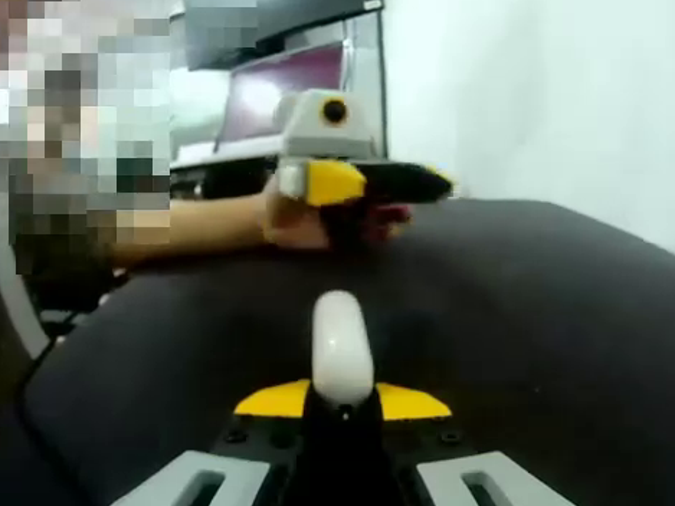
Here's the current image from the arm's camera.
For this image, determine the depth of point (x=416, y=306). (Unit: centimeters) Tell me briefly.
Along the camera's viewing axis, point (x=416, y=306) is 19.8 centimeters out.
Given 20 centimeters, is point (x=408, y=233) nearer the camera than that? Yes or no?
no
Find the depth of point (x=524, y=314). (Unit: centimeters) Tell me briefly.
Measured from the camera, point (x=524, y=314) is 17.3 centimeters away.
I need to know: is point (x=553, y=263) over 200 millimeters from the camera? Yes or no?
yes
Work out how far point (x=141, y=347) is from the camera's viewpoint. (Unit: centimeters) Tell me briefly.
From the lens, point (x=141, y=347) is about 15.6 centimeters away.
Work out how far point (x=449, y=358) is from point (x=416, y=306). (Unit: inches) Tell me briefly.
The distance separating point (x=449, y=358) and point (x=416, y=306) is roughly 2.3 inches.
